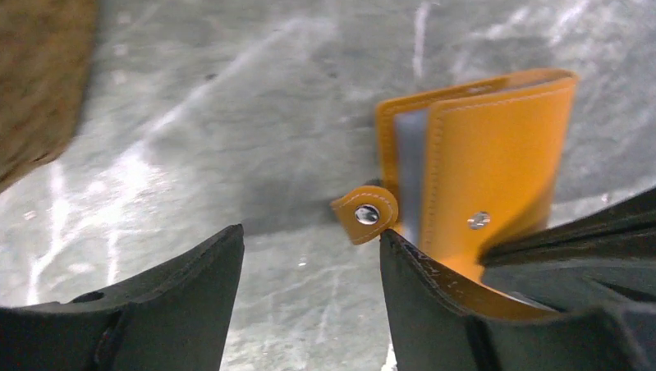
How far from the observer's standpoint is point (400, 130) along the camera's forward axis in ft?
0.462

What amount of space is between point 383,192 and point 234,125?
68 millimetres

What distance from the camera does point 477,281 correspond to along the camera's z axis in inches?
6.20

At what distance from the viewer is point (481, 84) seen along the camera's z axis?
0.147 metres

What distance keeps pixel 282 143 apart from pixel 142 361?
95 mm

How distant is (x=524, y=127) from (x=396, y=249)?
65 mm

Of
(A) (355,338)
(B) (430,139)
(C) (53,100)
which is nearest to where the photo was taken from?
(C) (53,100)

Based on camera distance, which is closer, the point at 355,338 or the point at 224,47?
the point at 224,47

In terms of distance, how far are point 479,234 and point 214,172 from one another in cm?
11.2

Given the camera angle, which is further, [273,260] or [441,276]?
[273,260]

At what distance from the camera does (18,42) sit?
7.7 cm

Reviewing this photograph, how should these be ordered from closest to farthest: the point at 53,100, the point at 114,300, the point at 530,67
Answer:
the point at 114,300 < the point at 53,100 < the point at 530,67

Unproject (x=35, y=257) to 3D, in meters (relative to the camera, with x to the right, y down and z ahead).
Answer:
(-0.122, 0.030, 0.144)

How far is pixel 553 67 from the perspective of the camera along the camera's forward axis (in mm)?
154

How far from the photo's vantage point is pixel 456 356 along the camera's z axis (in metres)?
0.064

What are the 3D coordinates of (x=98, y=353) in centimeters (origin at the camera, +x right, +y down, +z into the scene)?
(-3.6, 2.7, 5.5)

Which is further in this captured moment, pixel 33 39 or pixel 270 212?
pixel 270 212

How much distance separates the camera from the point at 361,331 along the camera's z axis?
0.648ft

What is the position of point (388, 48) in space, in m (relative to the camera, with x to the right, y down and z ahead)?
(0.023, -0.053, 0.138)

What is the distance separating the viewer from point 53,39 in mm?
90

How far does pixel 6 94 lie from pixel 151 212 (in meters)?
0.075

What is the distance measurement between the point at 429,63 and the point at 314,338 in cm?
15.0

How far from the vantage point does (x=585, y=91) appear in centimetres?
16.2
